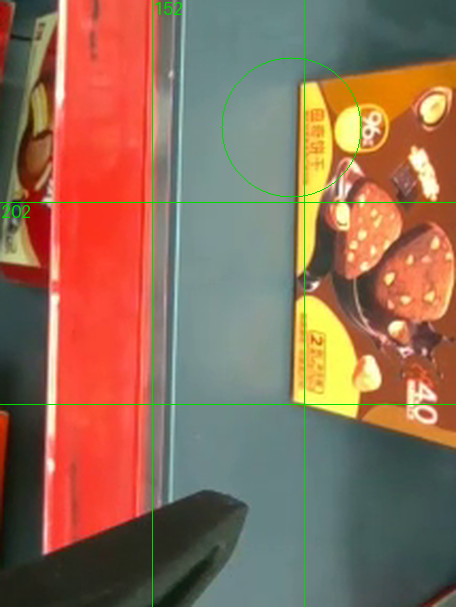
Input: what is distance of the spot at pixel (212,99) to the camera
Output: 26.0 centimetres
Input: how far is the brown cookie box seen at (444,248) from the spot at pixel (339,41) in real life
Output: 12.2 centimetres
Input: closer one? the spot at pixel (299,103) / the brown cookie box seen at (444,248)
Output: the brown cookie box seen at (444,248)
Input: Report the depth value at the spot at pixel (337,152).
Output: 28.0 centimetres
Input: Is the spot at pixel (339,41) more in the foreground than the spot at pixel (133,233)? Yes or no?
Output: no
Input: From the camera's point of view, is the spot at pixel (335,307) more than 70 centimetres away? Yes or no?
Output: no
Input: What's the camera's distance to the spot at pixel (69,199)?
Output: 26.0 centimetres
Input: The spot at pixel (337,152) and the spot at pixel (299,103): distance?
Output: 3.3 centimetres
